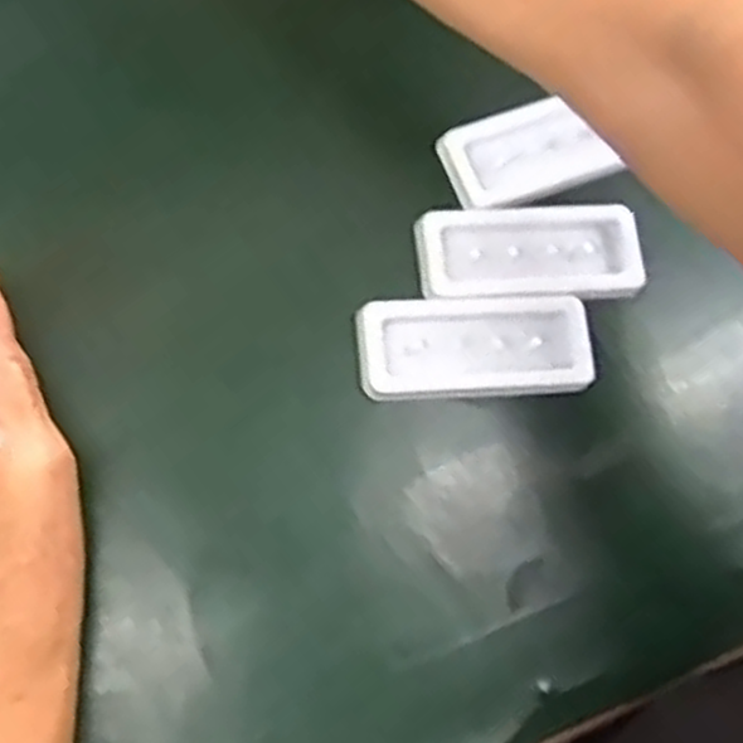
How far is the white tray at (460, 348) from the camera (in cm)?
36.6
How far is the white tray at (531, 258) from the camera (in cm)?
37.9
